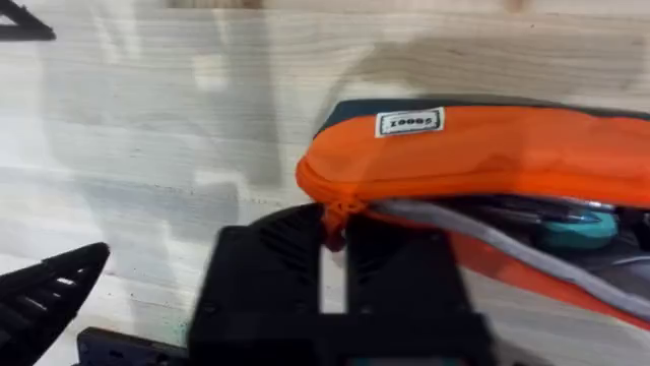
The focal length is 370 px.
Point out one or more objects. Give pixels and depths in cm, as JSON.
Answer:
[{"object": "orange fabric pencil pouch", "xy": [477, 167], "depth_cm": 18.5}]

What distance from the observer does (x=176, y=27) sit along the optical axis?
0.888 ft

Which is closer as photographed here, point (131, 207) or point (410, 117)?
point (410, 117)

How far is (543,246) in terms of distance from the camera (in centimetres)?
22.2

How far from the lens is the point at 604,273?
8.35 inches

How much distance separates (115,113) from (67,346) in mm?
249

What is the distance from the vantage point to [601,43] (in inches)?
8.41

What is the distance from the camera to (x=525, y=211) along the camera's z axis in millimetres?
215

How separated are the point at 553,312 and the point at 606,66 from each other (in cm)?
16.2

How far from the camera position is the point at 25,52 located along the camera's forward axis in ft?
1.002

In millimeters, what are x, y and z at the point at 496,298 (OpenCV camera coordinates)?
(117, 85, 261)

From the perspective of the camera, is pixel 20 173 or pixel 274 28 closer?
pixel 274 28

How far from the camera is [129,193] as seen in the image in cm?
31.2

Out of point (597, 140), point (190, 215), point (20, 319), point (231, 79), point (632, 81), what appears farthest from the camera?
point (190, 215)

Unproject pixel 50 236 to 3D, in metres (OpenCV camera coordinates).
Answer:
(-0.258, 0.055, 0.343)

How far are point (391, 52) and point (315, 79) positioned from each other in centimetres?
5.4

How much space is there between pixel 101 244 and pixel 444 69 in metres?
0.216

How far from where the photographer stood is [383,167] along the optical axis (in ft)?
0.630
